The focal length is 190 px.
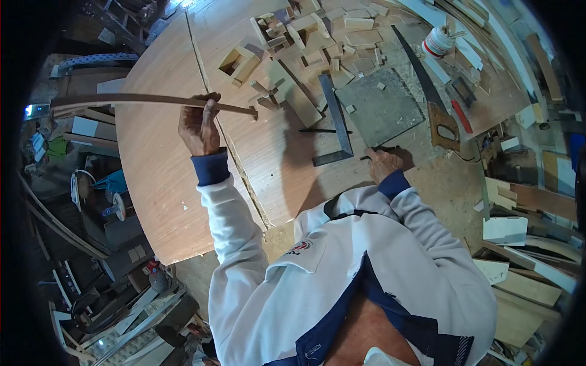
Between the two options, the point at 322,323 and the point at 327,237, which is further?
the point at 327,237

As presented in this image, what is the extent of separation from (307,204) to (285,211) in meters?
0.07

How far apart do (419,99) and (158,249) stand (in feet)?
4.31

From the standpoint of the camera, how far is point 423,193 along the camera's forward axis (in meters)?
1.21

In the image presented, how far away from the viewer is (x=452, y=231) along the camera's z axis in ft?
4.16

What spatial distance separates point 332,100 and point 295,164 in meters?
0.21

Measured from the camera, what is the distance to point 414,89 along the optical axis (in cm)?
43.4

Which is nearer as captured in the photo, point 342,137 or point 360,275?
point 360,275

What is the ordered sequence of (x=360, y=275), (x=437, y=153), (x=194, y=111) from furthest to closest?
(x=437, y=153), (x=194, y=111), (x=360, y=275)

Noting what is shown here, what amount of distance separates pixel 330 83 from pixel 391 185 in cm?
32.0

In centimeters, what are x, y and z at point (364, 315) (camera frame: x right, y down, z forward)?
(6.1, 12.7, 15.0)

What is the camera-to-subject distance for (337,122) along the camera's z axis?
491 millimetres

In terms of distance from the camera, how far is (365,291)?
0.552 feet

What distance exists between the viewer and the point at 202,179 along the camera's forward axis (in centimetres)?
30.3

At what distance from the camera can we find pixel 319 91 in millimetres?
478

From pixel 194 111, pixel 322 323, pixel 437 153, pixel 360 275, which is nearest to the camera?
pixel 322 323

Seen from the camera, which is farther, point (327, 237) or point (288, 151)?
point (288, 151)

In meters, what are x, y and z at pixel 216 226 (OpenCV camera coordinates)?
(-0.163, 0.069, 0.322)

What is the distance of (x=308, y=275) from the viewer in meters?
0.23

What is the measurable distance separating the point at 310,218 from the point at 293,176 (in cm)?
15.9

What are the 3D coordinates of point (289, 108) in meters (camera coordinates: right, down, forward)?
(-0.040, -0.234, 0.512)

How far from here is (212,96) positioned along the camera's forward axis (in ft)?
0.95

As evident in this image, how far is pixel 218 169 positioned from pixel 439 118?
23.12 inches
